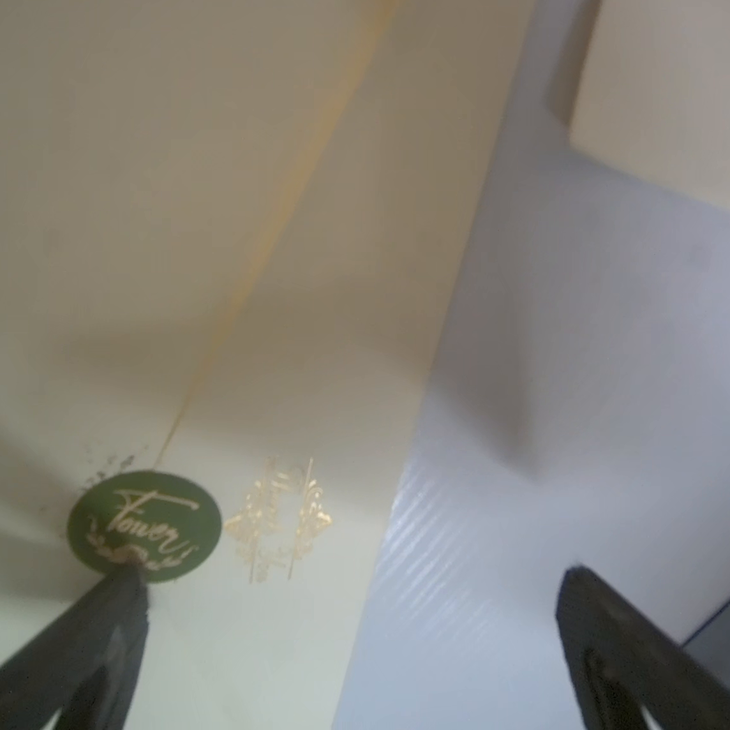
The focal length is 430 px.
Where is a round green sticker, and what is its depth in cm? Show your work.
Location: (148, 517)
Endpoints: (72, 511), (218, 538)
Size in the image = √((218 - 72)² + (538 - 511)²) = 148 px
Actual size ≈ 3.1 cm
Depth = focal length × actual size / size in the image = 430 × 3.1 / 148 = 9.0 cm
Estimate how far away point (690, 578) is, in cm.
15.9
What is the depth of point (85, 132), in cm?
6.5
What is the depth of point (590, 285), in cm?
9.5
